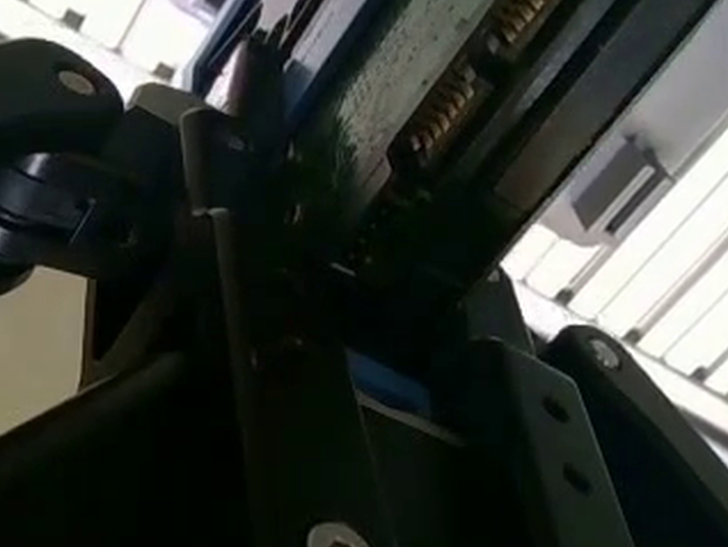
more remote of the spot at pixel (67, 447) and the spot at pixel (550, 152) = the spot at pixel (550, 152)
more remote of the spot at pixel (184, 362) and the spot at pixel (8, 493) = the spot at pixel (184, 362)
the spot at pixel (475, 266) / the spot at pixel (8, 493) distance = 65 mm
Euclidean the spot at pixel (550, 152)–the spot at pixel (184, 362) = 49 mm
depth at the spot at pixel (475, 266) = 116 mm
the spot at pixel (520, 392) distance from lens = 99 mm
